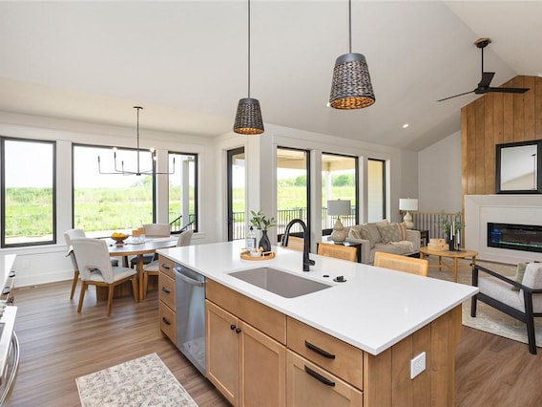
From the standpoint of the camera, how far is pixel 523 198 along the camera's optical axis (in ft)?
19.1

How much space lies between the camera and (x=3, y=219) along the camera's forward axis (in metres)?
4.81

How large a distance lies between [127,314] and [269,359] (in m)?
2.82

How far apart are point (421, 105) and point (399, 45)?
2264 millimetres

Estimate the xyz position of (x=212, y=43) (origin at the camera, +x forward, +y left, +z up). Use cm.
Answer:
(334, 64, 175)

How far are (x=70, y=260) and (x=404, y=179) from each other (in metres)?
7.89

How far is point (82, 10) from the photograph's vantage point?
108 inches

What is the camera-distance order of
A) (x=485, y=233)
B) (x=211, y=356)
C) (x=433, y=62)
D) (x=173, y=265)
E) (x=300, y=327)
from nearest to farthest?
(x=300, y=327), (x=211, y=356), (x=173, y=265), (x=433, y=62), (x=485, y=233)

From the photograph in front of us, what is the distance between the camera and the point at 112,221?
5823 mm

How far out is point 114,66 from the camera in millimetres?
3433

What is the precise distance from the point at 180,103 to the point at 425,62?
12.4ft

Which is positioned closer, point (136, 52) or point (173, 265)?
point (173, 265)

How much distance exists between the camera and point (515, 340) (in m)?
2.83

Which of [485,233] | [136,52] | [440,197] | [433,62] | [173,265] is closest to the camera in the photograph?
[173,265]

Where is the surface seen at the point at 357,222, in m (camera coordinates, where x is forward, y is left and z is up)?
(7.28, -2.12, -0.46)

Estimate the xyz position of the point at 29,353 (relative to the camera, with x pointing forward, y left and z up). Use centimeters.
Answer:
(283, 218, -136)

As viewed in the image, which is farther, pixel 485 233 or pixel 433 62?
pixel 485 233

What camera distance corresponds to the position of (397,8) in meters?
3.50

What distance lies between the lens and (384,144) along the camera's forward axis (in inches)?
297

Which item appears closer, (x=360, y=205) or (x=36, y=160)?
(x=36, y=160)

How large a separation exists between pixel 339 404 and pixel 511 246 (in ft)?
22.6

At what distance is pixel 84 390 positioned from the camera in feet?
7.50

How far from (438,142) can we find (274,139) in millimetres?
5634
